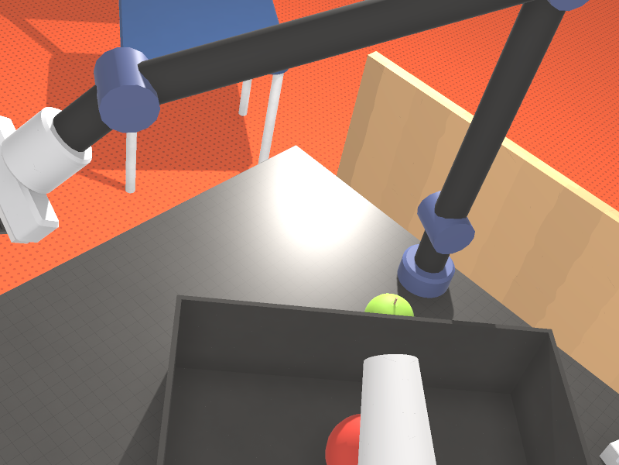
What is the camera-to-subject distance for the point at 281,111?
8.991 ft

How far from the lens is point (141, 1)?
2216 mm

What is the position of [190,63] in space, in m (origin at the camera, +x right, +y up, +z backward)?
(-0.104, 0.148, -0.705)

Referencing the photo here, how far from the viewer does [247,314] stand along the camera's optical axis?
82.3 cm

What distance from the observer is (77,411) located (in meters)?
0.830

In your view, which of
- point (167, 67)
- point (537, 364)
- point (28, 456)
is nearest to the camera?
point (167, 67)

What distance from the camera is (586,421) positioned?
933 mm

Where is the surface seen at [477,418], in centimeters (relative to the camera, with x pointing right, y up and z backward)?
(19.0, -21.0, -90.7)

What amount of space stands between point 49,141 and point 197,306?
219 mm

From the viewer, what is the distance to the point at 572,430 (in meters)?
0.783

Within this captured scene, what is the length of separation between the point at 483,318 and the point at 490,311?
0.018m

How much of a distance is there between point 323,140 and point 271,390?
6.064 ft

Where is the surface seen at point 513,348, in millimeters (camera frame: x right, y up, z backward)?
(223, -126, -876)

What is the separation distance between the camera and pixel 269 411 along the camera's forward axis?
86.6cm

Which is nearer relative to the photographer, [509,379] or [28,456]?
[28,456]

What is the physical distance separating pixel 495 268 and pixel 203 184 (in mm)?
1354

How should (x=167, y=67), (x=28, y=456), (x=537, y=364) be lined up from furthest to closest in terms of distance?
(x=537, y=364) → (x=28, y=456) → (x=167, y=67)

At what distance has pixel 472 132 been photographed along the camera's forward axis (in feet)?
2.864

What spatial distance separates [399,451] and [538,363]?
24.8cm

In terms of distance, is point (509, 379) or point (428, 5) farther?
point (509, 379)

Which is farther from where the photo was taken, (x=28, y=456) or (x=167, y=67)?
(x=28, y=456)

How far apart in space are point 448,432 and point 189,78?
476mm

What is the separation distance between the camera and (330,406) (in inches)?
34.81
